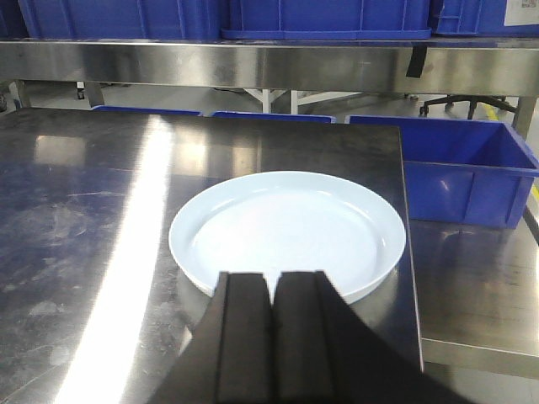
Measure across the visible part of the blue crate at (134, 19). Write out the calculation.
Actual size ≈ 32.8 cm
Endpoints: (24, 19), (219, 19)
Apparent size = 219 - 24 = 195 px
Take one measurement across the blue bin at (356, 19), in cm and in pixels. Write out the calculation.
Actual size ≈ 32.9 cm
Endpoints: (230, 19), (427, 19)
Apparent size = 427 - 230 = 197 px
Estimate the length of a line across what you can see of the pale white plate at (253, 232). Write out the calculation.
Actual size ≈ 18.1 cm
Endpoints: (170, 228), (404, 241)
Apparent size = √((404 - 170)² + (241 - 228)²) = 234 px
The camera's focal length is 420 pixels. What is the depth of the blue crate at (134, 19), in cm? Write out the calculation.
Distance from the camera = focal length × actual size / apparent size = 420 × 32.8 / 195 = 70.6 cm
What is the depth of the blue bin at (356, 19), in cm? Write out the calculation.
Distance from the camera = focal length × actual size / apparent size = 420 × 32.9 / 197 = 70.1 cm
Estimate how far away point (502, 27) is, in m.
0.659
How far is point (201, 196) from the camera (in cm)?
38.0
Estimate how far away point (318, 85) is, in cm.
57.3
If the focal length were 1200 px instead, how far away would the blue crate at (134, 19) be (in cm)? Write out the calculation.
Distance from the camera = focal length × actual size / apparent size = 1200 × 32.8 / 195 = 201.8 cm
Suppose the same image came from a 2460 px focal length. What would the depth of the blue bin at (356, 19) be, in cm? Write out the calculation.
Distance from the camera = focal length × actual size / apparent size = 2460 × 32.9 / 197 = 410.8 cm
